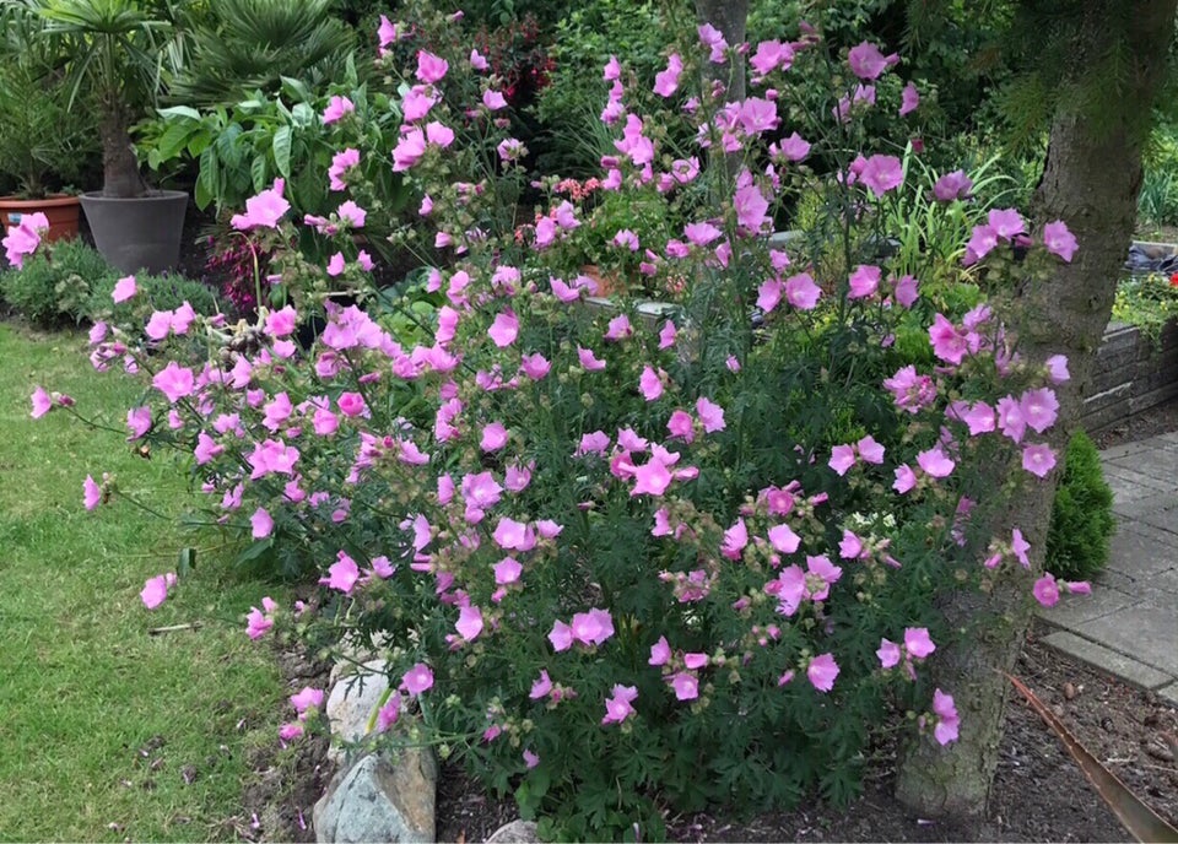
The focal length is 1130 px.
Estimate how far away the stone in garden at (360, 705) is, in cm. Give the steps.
Opposite edges: (348, 665), (337, 764)
Actual size ≈ 23.4 cm
Size in the image = √((348 − 337)² + (764 − 665)²) = 100 px
Depth = focal length × actual size / size in the image = 1130 × 23.4 / 100 = 264.4 cm
